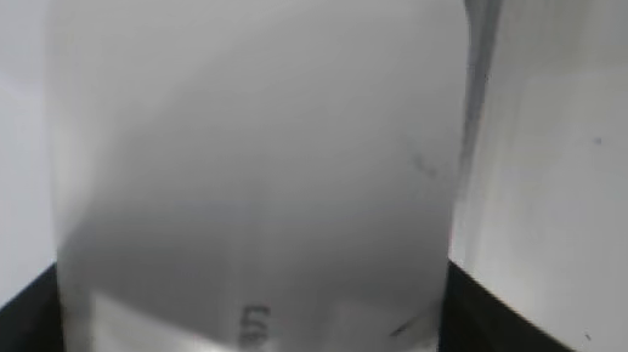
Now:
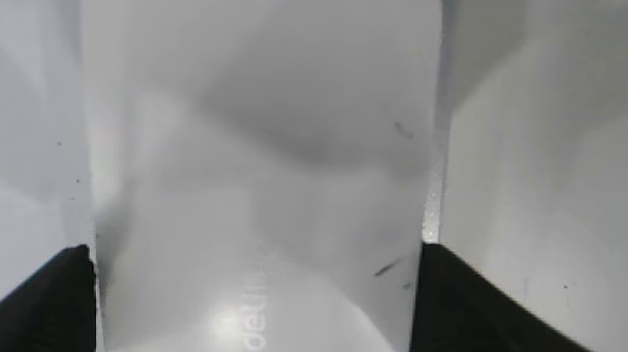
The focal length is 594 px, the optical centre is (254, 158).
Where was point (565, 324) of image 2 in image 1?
[549, 230]
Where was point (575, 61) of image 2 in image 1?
[557, 58]
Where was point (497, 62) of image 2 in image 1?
[514, 56]
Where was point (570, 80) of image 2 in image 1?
[554, 69]
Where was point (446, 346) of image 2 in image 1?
on the gripper
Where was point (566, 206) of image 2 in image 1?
[551, 149]
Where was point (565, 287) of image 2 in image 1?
[549, 203]
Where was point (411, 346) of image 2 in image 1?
on the gripper
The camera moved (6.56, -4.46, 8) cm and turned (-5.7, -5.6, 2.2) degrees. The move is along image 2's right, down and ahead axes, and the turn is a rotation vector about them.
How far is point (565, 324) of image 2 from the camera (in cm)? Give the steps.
In image 1: (549, 230)
Lens distortion: small
Without the rotation = (549, 230) rotated by (5.7, 5.6, -2.2) degrees = (625, 160)
Disparity in y = 160 − 324 = -164 px
Pixels from centre = 160 − 158 = 2 px
Depth = (focal length × move down − pixels from centre × move ahead) ÷ disparity = (594 × (-4.46) − 2 × 8) ÷ (-164) = (-2649.24 − 16) ÷ (-164) = -2665.24 ÷ (-164) = 16.3 cm
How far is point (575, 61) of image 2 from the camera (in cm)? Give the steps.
In image 1: (557, 58)
Lens distortion: small
Without the rotation = (557, 58) rotated by (5.7, 5.6, -2.2) degrees = (637, -26)
Disparity in y = -26 − 61 = -87 px
Pixels from centre = -26 − 158 = -184 px
Depth = (focal length × move down − pixels from centre × move ahead) ÷ disparity = (594 × (-4.46) − (-184) × 8) ÷ (-87) = (-2649.24 − (-1472)) ÷ (-87) = -1177.24 ÷ (-87) = 13.5 cm
